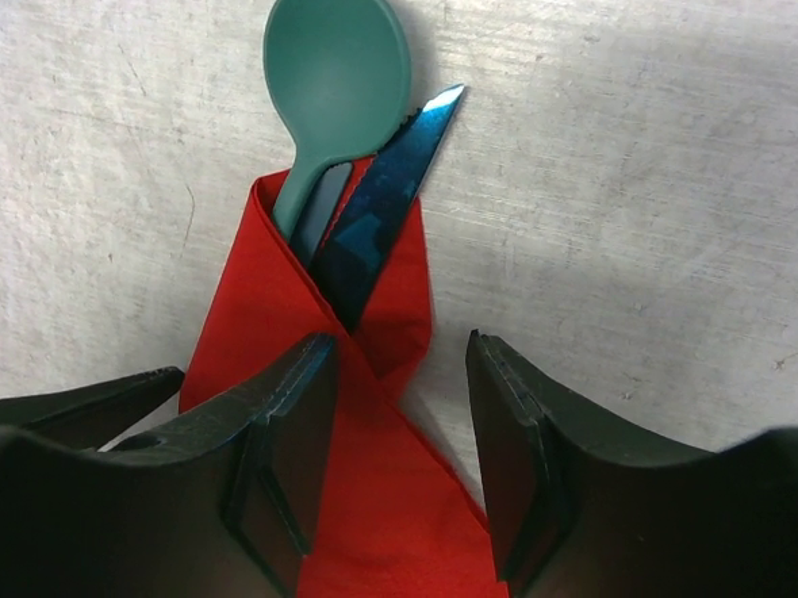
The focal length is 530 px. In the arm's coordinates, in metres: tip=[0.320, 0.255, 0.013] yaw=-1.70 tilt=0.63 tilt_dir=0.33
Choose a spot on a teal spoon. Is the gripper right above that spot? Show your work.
Teal spoon: pixel (338, 71)
Where the gripper would land: (399, 329)
Gap right in the image ~ -0.014 m
Gap up in the image ~ 0.070 m
Image right, in the arm's axes = (cos(yaw), sin(yaw)) = (cos(-1.70), sin(-1.70)) = (-0.129, -0.992)
Image up, in the arm's axes = (-sin(yaw), cos(yaw)) = (0.992, -0.129)
Move = gap right * image right + gap up * image up = -0.014 * (-0.129, -0.992) + 0.070 * (0.992, -0.129) = (0.071, 0.005) m
Target = tip + move = (0.320, 0.255) + (0.071, 0.005) = (0.391, 0.260) m
Distance to move = sqrt(0.071**2 + 0.005**2) = 0.071 m
Lined up (within 0.02 m)? 0.071 >= 0.02, so no
